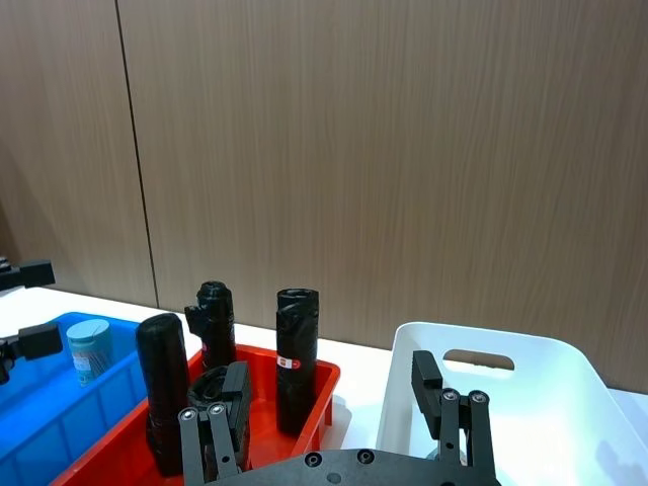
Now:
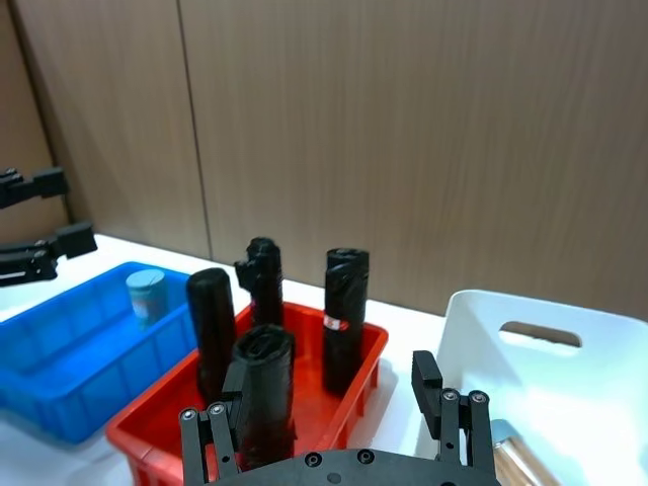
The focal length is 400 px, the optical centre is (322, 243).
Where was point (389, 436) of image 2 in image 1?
hidden
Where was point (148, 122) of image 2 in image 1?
[91, 169]
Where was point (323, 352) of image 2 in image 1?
[277, 393]
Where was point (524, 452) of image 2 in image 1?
hidden
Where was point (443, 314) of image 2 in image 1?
[390, 347]
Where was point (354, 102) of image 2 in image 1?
[298, 151]
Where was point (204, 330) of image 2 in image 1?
[155, 378]
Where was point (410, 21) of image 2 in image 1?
[346, 80]
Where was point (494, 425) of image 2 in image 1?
hidden
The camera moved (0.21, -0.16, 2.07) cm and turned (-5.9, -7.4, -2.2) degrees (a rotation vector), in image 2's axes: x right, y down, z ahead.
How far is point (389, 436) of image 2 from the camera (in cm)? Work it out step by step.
In image 1: hidden, so can't triangulate
Depth ≈ 40.5 cm
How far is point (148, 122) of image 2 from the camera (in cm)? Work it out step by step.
In image 1: (91, 169)
Lens distortion: small
Without the rotation = (91, 169) rotated by (5.9, 7.4, 2.2) degrees = (154, 124)
Shift in x = 154 - 148 = 6 px, too small to triangulate
Depth ≈ 70.0 cm
